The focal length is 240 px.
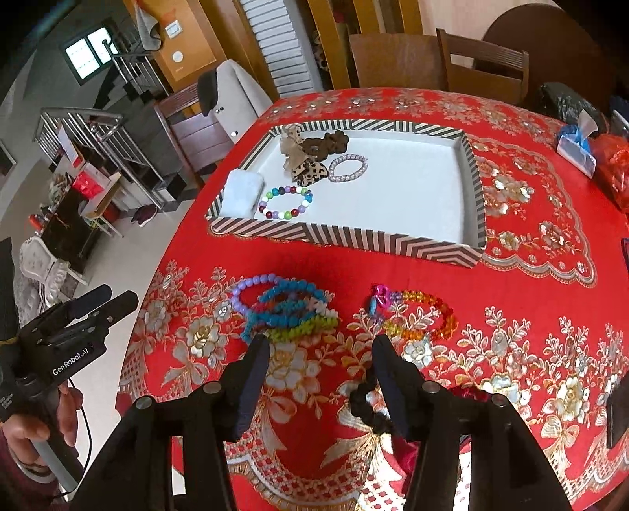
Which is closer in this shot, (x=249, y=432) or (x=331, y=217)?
(x=249, y=432)

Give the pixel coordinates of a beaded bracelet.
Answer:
[287,204]

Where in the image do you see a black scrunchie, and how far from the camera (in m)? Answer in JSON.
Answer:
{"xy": [367, 405], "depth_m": 0.179}

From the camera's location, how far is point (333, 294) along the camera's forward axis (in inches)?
9.28

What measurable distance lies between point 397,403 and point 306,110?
0.584 metres

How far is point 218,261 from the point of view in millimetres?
295

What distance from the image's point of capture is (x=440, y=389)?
0.245 ft

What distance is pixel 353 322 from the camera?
0.218 meters

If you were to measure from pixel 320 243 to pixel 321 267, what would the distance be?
0.029 metres

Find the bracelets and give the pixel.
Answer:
(287, 311)

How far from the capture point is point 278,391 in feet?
0.668

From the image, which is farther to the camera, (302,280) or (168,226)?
(168,226)

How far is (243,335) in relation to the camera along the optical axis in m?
0.236

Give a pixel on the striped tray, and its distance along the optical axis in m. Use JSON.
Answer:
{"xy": [346, 236], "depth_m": 0.234}

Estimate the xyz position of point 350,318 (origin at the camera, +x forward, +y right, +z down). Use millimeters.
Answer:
(221, 31, 36)

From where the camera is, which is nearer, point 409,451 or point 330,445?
point 409,451

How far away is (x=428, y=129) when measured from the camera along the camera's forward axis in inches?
11.33

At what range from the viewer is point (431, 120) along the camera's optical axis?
35.0 centimetres

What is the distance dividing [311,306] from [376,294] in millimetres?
60

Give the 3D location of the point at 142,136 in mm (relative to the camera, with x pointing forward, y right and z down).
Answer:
(1809, -1935, -1577)

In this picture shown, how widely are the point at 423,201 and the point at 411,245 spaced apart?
8.9cm
